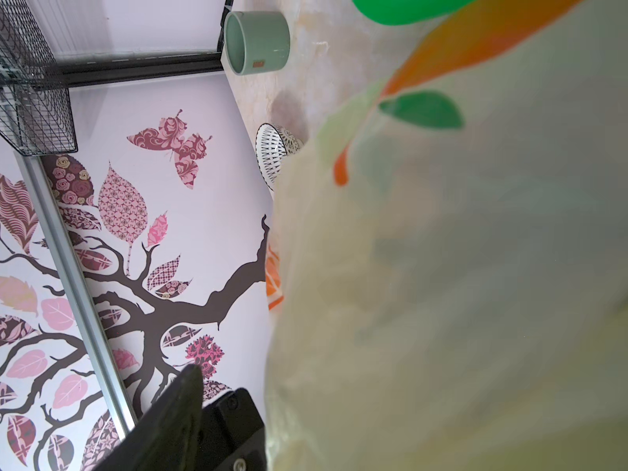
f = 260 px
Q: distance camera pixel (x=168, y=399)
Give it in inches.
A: 2.8 inches
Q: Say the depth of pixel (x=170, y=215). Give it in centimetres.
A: 57.1 centimetres
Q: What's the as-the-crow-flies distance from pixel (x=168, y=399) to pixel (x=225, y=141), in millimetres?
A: 671 millimetres
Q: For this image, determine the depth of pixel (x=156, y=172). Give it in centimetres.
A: 56.3 centimetres
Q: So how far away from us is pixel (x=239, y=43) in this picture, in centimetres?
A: 41.2 centimetres
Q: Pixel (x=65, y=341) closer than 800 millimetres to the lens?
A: yes
